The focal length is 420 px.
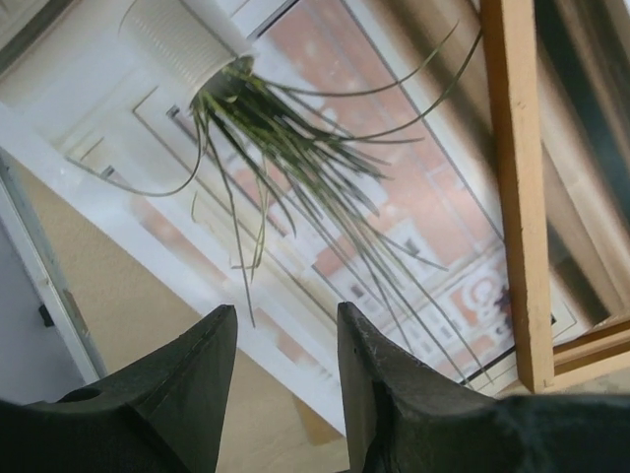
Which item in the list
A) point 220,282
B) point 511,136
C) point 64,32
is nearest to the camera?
point 64,32

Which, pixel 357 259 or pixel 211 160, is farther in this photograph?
pixel 357 259

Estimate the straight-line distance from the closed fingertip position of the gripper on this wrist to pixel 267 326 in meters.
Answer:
0.123

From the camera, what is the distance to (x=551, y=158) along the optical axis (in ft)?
0.804

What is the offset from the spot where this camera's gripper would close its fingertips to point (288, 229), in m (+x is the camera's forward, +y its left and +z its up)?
(0.094, 0.005, 0.031)

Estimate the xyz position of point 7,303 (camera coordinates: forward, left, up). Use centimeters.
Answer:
(26.2, 19.5, -4.2)

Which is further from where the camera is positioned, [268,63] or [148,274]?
[148,274]

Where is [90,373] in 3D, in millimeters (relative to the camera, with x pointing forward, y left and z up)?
(287, 156, -95)

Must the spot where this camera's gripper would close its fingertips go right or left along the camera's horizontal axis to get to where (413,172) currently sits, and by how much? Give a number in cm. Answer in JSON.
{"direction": "right", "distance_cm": 6.5}

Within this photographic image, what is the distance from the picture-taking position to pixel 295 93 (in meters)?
0.214

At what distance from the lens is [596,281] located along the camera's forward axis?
28.2cm

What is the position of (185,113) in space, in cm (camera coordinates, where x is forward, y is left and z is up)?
(21.1, 6.5, 6.1)

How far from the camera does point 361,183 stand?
0.237 metres

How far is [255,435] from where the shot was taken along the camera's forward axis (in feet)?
0.991

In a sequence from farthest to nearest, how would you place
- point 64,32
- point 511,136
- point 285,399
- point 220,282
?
point 285,399 → point 220,282 → point 511,136 → point 64,32

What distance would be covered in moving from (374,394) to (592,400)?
0.045 meters

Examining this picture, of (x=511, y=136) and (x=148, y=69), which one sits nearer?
(x=148, y=69)

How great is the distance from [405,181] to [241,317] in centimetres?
12.7

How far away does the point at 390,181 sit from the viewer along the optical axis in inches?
9.40

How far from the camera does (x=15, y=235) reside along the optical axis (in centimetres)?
25.2

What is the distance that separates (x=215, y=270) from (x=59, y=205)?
0.089 metres

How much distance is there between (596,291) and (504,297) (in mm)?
66

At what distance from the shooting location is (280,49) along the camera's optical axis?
0.673 feet

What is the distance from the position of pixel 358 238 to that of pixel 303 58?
0.103 meters

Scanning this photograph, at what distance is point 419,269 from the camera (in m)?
0.263

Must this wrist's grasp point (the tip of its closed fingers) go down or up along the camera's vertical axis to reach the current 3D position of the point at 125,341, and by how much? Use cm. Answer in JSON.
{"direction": "down", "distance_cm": 3.8}

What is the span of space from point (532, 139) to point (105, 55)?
216 mm
